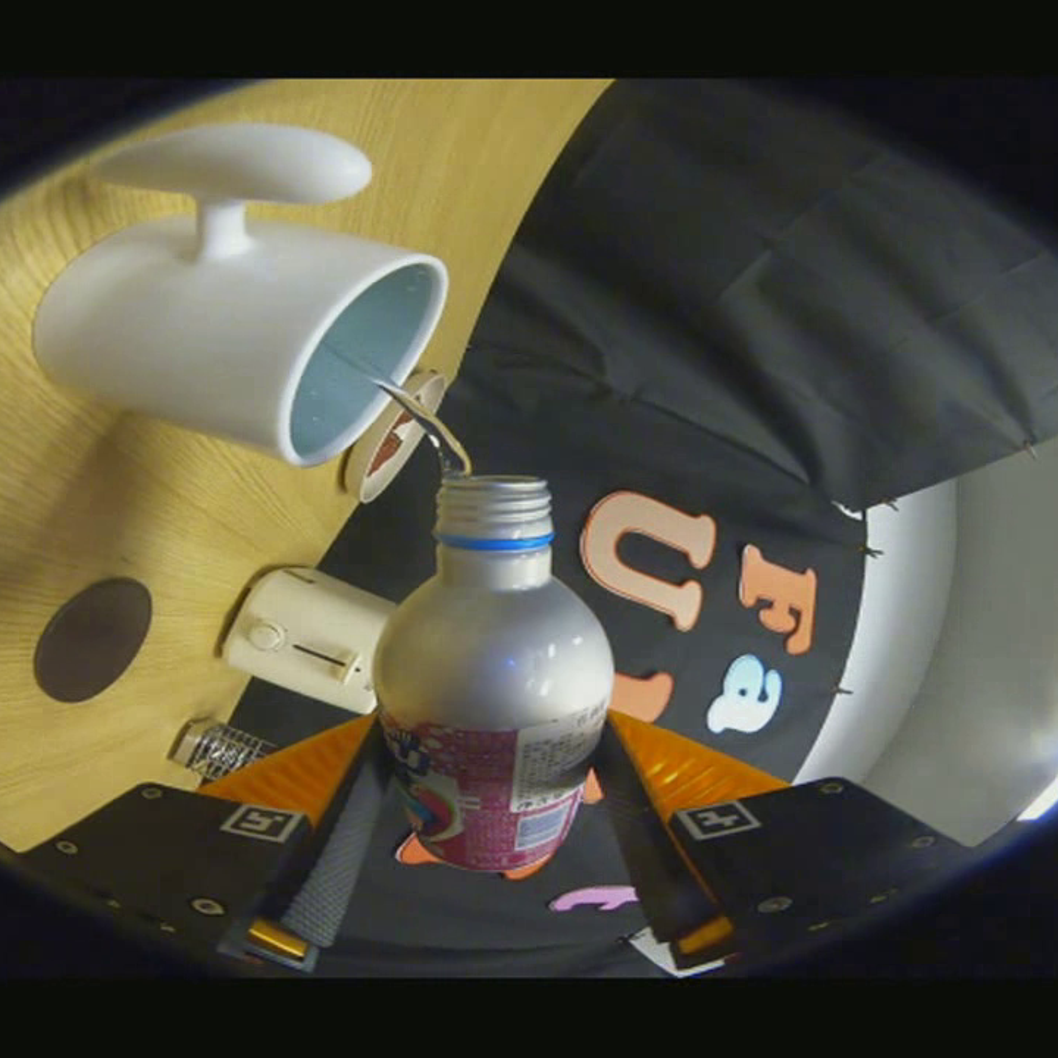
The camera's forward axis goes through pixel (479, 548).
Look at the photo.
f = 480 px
(1) Can you work out the 3D position of the bottle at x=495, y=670 relative to the camera? Please use x right, y down, z forward and give the numbers in centimeters.
Solution: (0.3, 3.0, 10.1)
(2) Output the position of the white cup relative to the camera: x, y, z in centimeters, axes x right, y down, z forward.
Solution: (-4.7, -4.8, 7.2)
